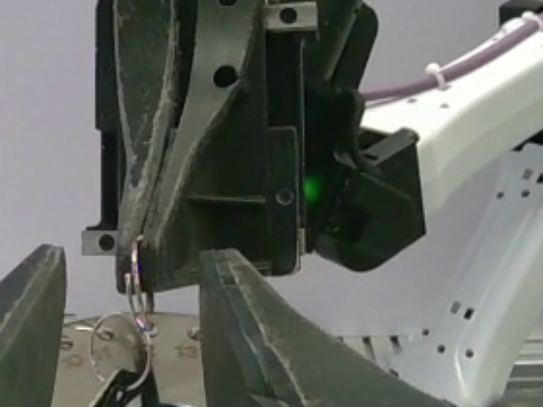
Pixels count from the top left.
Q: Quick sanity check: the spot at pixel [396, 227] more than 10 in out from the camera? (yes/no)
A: yes
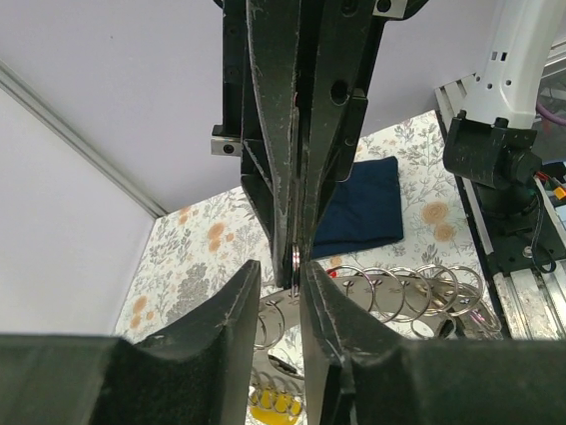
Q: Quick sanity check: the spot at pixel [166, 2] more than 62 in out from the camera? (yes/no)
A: no
